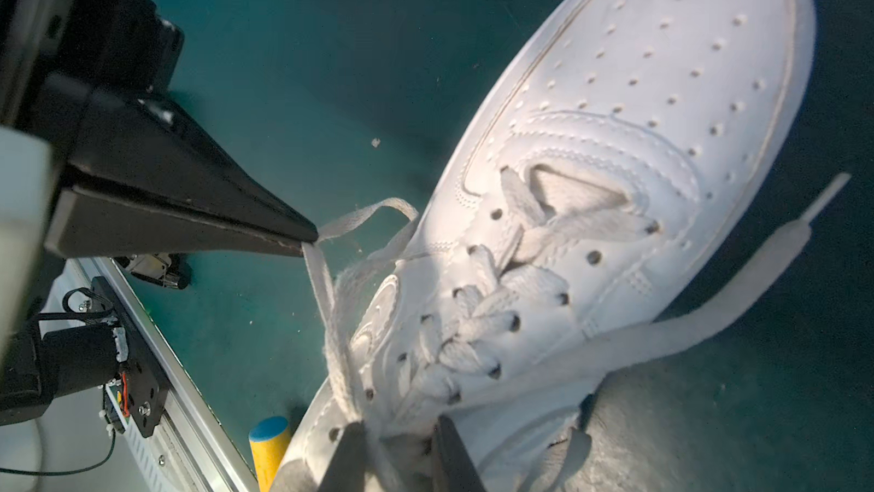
The alignment correction needed for the shoe near x=617, y=151 in the gripper frame is 0.060 m right and 0.061 m up.
In the gripper's forward direction, the gap from the tips to the shoe near x=617, y=151 measures 0.031 m.
